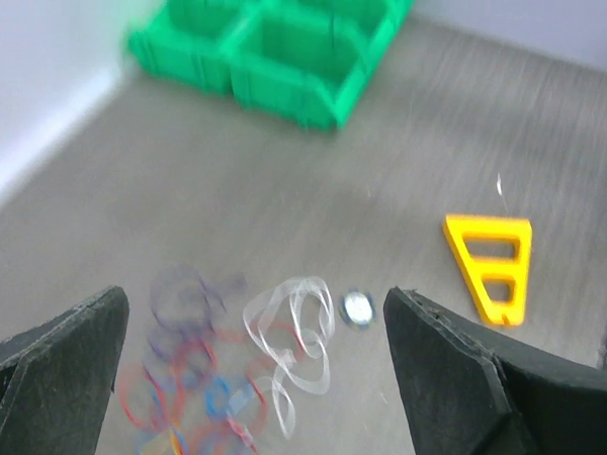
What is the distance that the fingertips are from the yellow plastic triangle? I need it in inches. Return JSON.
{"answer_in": 16.6}
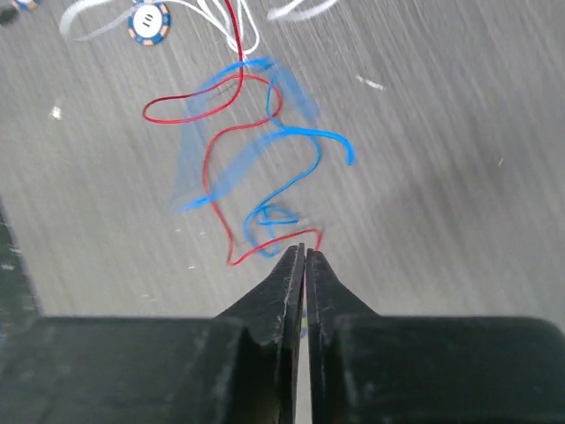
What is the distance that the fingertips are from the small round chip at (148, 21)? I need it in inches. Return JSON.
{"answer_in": 11.5}
